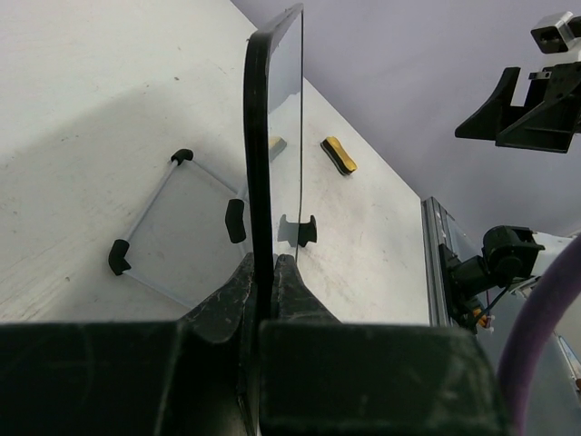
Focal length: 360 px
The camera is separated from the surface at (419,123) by 80.6 cm.
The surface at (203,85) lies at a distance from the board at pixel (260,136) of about 41.8 cm.
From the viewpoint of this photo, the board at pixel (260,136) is 8.9 cm away.
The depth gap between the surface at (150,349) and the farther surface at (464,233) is 88.2 cm.
